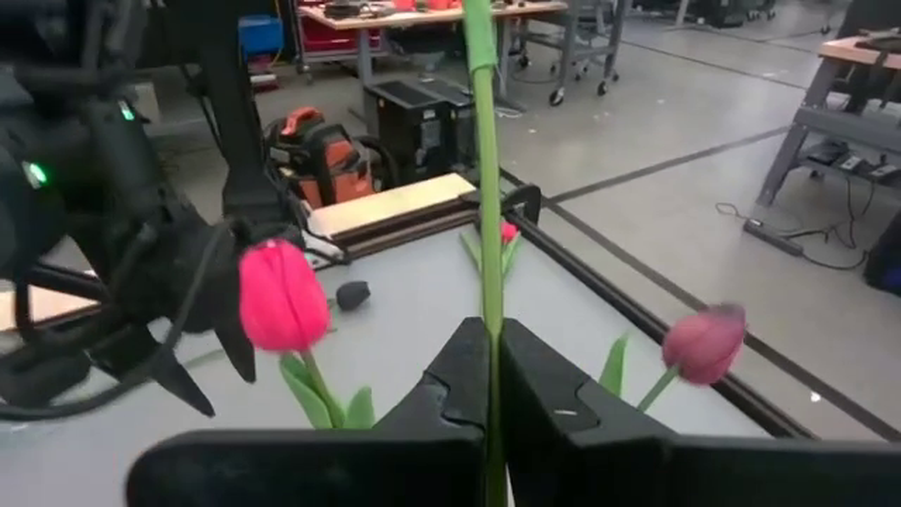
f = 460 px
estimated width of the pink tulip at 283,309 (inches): 1.4
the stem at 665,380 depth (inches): 9.1
